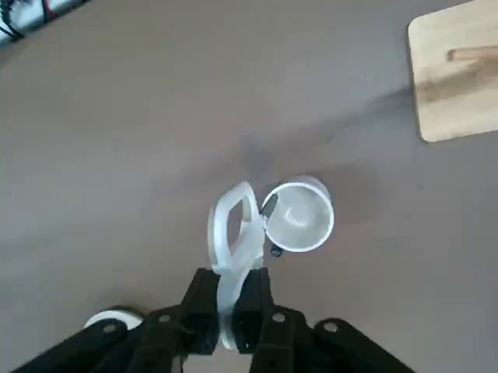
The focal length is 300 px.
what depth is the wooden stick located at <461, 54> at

249 millimeters

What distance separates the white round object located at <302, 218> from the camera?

468 millimeters

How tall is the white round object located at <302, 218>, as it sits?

83 millimeters

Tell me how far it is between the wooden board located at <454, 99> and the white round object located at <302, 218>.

259 millimeters

